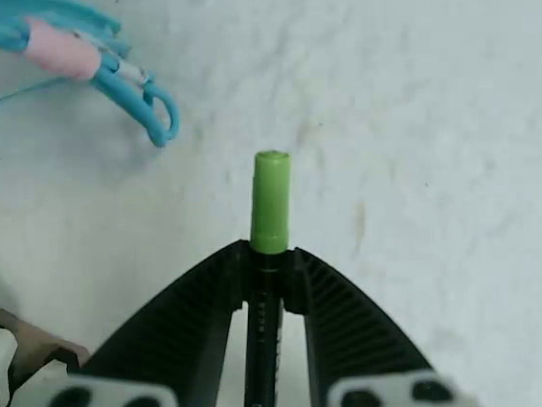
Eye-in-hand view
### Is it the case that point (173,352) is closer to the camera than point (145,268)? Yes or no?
Yes

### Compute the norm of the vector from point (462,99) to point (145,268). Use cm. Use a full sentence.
Between point (462,99) and point (145,268), the distance is 22.3 centimetres.

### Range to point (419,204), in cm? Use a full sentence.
From where the picture was taken, point (419,204) is about 26.1 centimetres away.

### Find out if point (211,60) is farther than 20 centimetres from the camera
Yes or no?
Yes

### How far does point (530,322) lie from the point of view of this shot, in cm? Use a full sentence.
The camera is separated from point (530,322) by 25.9 centimetres.

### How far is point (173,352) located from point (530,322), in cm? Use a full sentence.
Measured in 3D, the distance from point (173,352) to point (530,322) is 24.9 centimetres.

